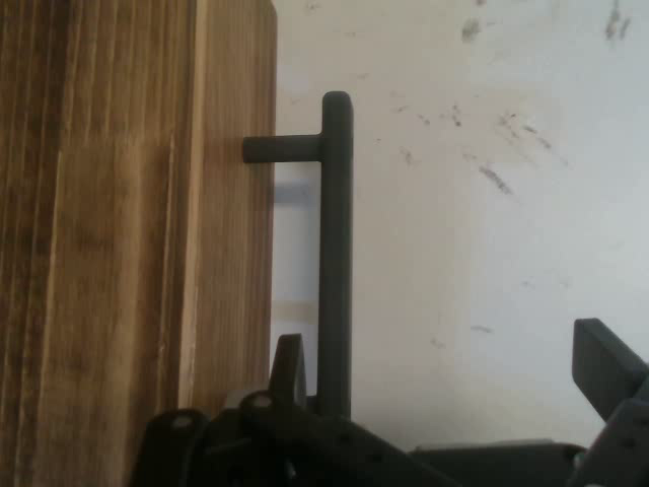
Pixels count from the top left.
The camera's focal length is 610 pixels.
> Which is nearer in depth, the point at x=578, y=75 or the rigid black bar handle seen at x=336, y=254?
Going with the rigid black bar handle seen at x=336, y=254.
> Determine whether the point at x=378, y=164 is positioned at a distance of less than 20 centimetres from the camera.
no
> Which has the lower depth value, the point at x=279, y=378 or the point at x=220, y=332?
Pretty sure it's the point at x=279, y=378.
> How far away does the point at x=218, y=403 sit from the point where this was shot (centimeters)?
Around 27.1 centimetres.
> depth of the point at x=542, y=138
[centimeters]
Estimated at 35.4 centimetres.
> Depth to the point at x=137, y=142, please. [centimeters]
Close to 24.6 centimetres.
